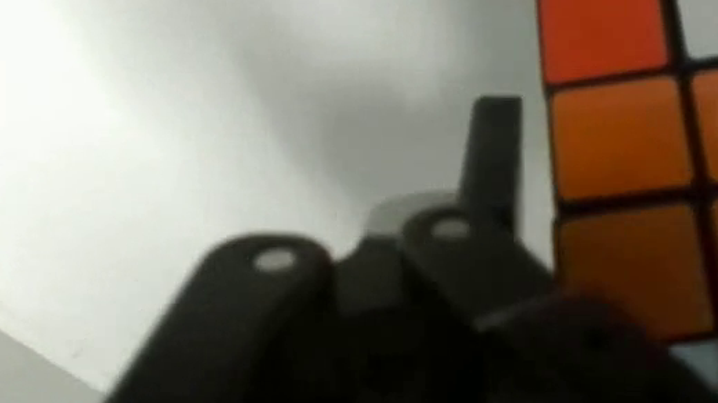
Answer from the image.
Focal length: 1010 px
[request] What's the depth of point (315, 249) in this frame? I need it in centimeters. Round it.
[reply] around 12 centimeters
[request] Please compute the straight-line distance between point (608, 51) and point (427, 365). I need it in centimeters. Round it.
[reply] around 6 centimeters
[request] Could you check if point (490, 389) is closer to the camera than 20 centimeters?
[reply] yes
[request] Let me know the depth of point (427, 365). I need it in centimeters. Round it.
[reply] around 12 centimeters
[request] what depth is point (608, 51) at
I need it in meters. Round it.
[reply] around 0.14 meters
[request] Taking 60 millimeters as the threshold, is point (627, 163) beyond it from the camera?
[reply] yes
